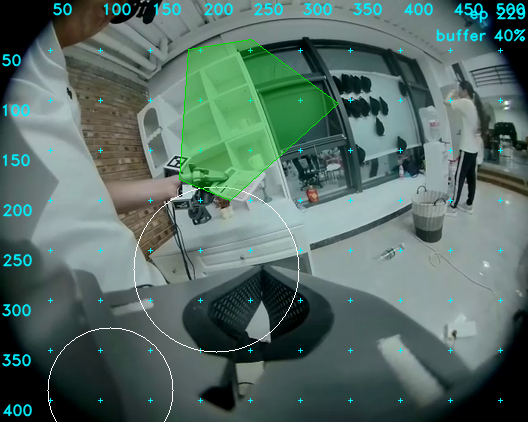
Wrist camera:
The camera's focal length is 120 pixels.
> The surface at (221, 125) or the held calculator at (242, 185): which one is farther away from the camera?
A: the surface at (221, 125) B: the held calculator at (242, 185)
A
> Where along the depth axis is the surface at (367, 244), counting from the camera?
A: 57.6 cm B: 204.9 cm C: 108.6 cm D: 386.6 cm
C
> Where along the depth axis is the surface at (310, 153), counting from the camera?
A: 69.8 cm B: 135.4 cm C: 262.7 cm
B
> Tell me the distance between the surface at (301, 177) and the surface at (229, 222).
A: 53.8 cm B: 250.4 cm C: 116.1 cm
C
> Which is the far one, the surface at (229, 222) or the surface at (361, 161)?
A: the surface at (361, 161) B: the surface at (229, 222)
A
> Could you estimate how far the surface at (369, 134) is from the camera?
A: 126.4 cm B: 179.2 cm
A
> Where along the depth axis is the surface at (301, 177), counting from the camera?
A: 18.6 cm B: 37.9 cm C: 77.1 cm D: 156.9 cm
D
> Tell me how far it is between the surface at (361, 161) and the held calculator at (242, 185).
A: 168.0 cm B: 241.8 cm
A
